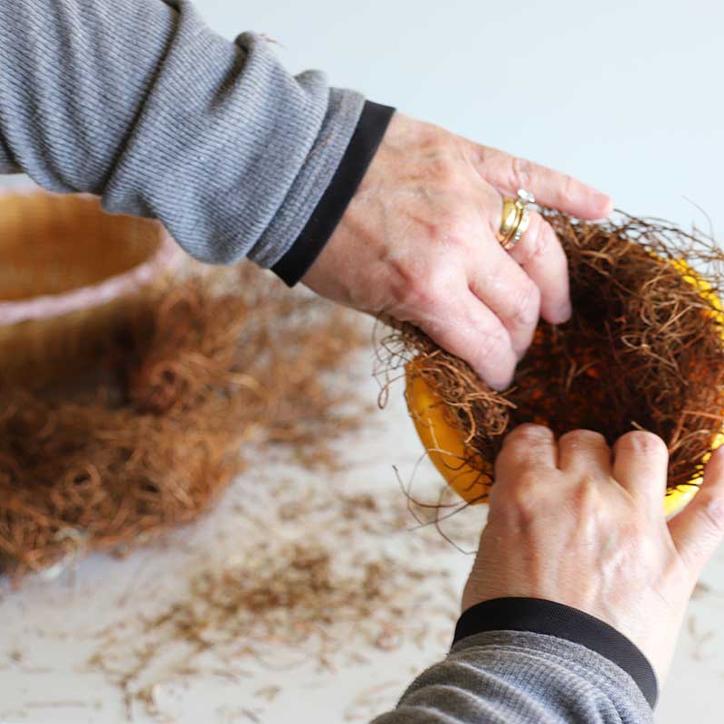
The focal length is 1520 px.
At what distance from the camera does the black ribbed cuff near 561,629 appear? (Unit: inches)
22.1 in from the camera.
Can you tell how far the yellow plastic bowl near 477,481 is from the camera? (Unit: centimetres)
64.6 cm.
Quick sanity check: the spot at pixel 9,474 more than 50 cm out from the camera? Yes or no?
yes
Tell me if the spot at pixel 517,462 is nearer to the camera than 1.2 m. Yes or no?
yes
